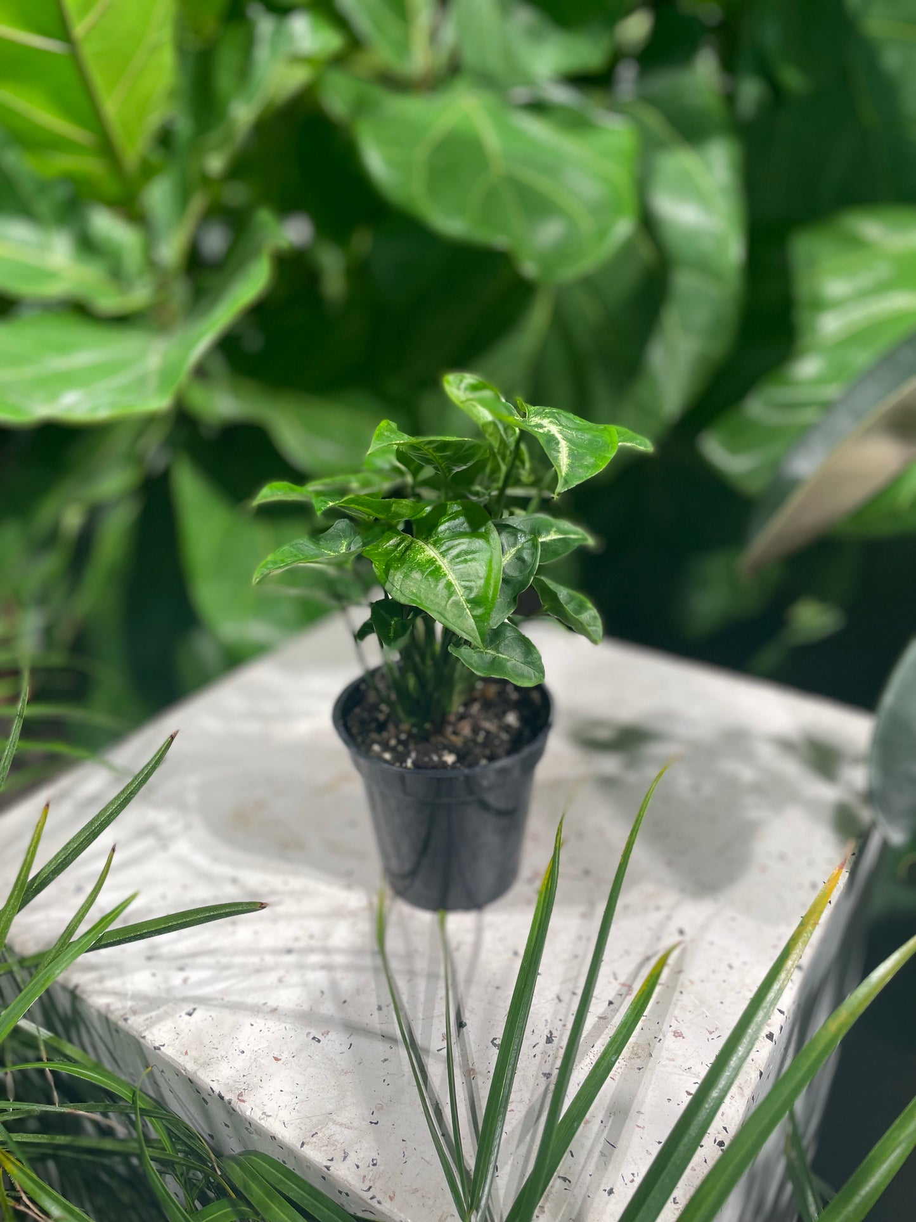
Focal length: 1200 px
* **the pot rim @ [433, 770] major axis length:** 9.5 cm
* **the grass blade @ [419, 1072] to the black plastic pot @ [446, 820] straight line:** 11.3 cm
* **the black plastic pot @ [446, 820] physical width:** 11.2 cm
